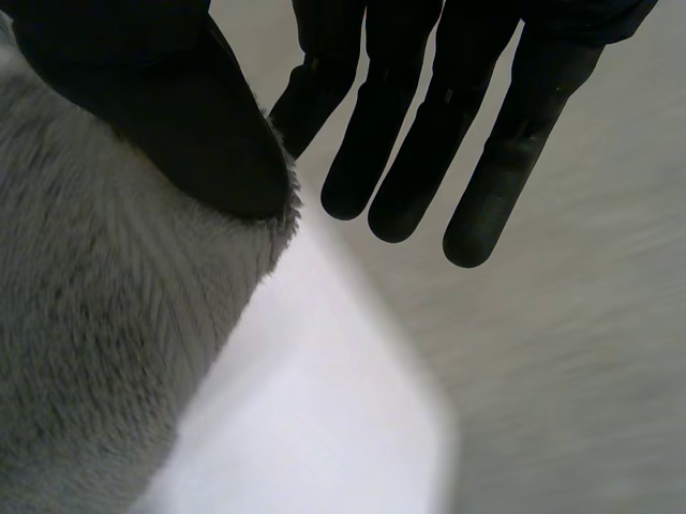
1. Depth-wise, the spot at pixel [412, 490] or the spot at pixel [249, 34]: which comes first? Reply in plain English.
The spot at pixel [412, 490], by the look of it.
2. How far away does the spot at pixel [604, 427] sit from the point where this was shot? Reply in plain English.
Somewhere near 57.7 centimeters.
3. Can you see whether the spot at pixel [642, 110] or the spot at pixel [557, 436] is farther from the camera? Reply in plain English.
The spot at pixel [557, 436] lies farther out.
4. How far is the spot at pixel [280, 27] from where the picture was taken? Reply in plain English.
I'd say 60.6 centimeters.
5. Tell me the distance from the viewpoint to the spot at pixel [569, 296]. Reply in plain English.
Somewhere near 55.6 centimeters.
6. In three-dimensional space, how far apart are the spot at pixel [249, 34] and the spot at pixel [642, 110]? Reply in plain English.
That's roughly 53.0 centimeters.
